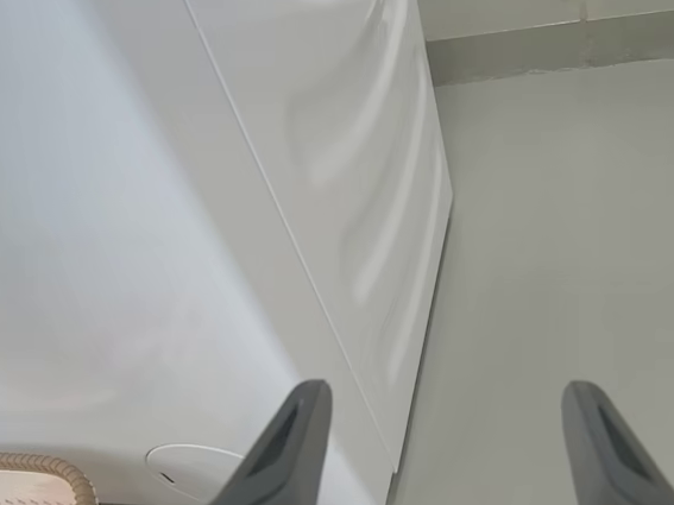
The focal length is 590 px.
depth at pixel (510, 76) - 84.5 cm
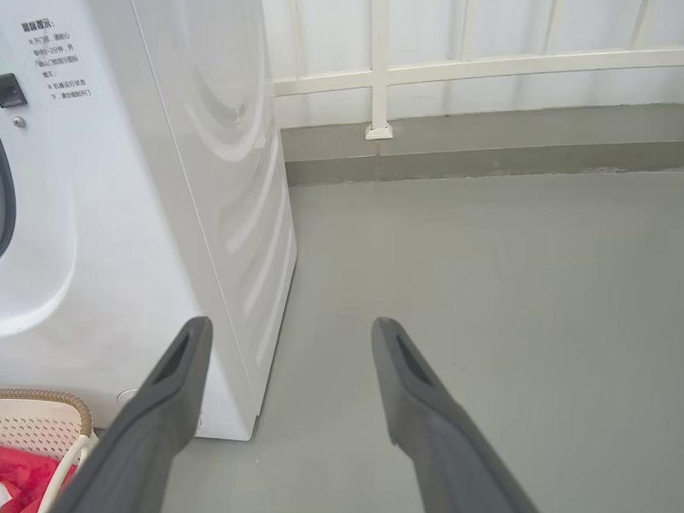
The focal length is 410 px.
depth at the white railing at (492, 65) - 95.0 cm
